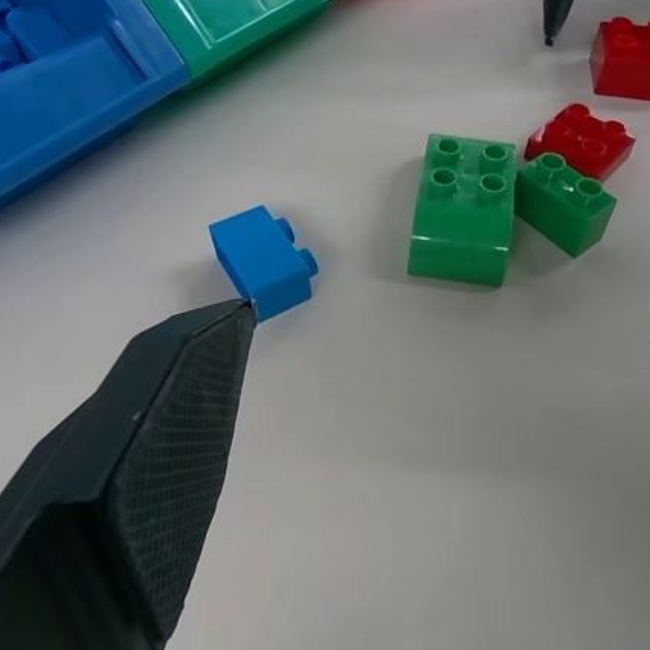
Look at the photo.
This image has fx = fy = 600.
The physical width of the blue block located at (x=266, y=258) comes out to 2 centimetres.
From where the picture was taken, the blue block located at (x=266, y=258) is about 18 centimetres away.
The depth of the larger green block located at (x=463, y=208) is 19 centimetres.
